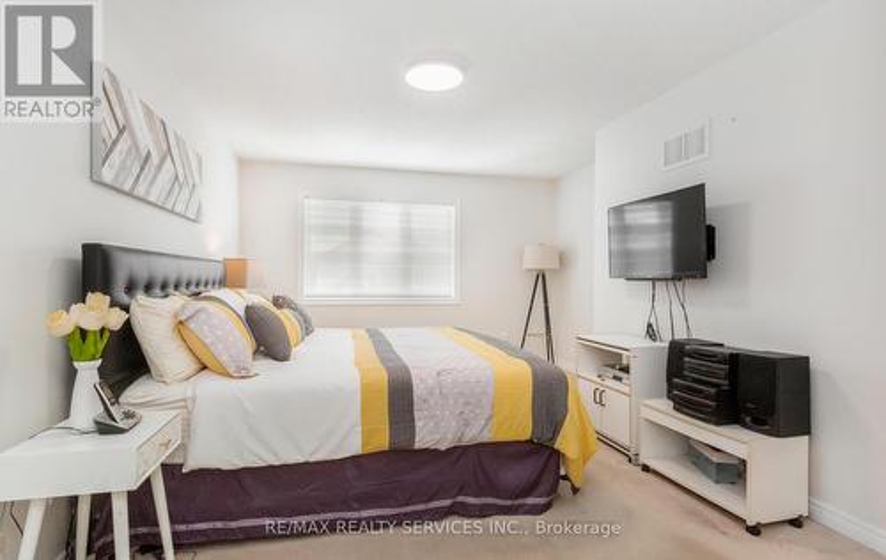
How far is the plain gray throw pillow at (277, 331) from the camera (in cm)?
231.6
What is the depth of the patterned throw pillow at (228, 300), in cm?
247.5
